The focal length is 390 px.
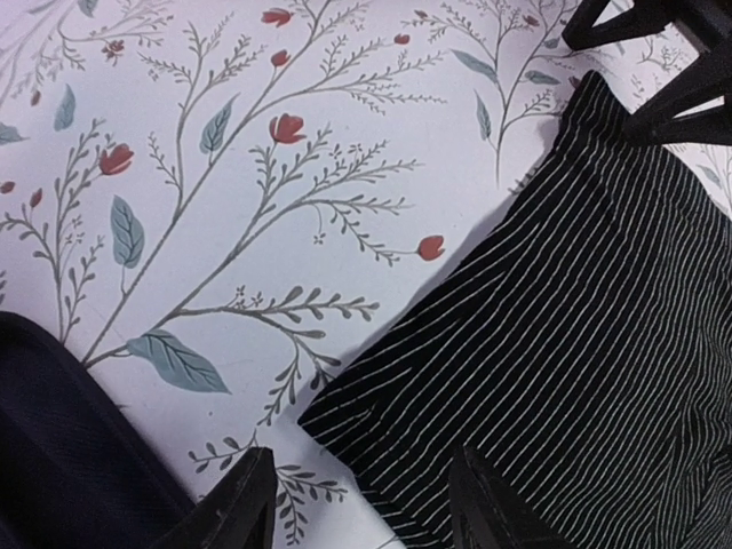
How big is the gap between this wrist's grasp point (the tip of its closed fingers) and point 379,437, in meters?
0.025

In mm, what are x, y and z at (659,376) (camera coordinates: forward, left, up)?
(136, -133, -48)

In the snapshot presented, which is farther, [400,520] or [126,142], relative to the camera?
[126,142]

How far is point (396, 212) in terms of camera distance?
145 mm

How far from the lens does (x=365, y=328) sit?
5.21 inches

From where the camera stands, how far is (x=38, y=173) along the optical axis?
12.9 centimetres

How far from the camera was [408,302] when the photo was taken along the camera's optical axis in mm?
137

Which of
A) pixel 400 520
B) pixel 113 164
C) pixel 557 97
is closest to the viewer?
pixel 400 520

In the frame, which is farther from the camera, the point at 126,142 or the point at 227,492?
the point at 126,142

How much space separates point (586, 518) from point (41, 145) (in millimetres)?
288

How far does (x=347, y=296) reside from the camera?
0.135 meters

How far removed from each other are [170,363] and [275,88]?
11.8 cm

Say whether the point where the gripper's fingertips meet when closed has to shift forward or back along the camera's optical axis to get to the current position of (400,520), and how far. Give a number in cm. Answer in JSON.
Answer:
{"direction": "forward", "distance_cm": 1.9}

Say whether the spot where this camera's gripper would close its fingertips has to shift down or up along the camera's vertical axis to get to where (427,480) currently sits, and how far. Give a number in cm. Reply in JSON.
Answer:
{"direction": "down", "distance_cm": 2.0}

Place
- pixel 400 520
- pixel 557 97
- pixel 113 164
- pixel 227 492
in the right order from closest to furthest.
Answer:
pixel 227 492
pixel 400 520
pixel 113 164
pixel 557 97

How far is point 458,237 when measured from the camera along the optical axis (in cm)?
14.6

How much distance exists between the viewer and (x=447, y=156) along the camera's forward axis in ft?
0.509

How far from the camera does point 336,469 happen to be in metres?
0.119

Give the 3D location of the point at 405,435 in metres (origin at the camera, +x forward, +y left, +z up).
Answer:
(0.120, -0.014, -0.055)

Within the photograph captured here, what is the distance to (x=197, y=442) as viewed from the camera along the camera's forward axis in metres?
0.114

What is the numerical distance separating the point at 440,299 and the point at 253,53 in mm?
138

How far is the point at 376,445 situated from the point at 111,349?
0.098 m

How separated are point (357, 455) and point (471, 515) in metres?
0.049

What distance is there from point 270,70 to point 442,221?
10.1 centimetres

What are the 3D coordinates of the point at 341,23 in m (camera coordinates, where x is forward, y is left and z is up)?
(0.170, 0.011, 0.123)

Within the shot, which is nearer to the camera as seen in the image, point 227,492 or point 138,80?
point 227,492

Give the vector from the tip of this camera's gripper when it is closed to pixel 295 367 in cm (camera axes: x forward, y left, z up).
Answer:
(3.2, 2.3, 1.9)
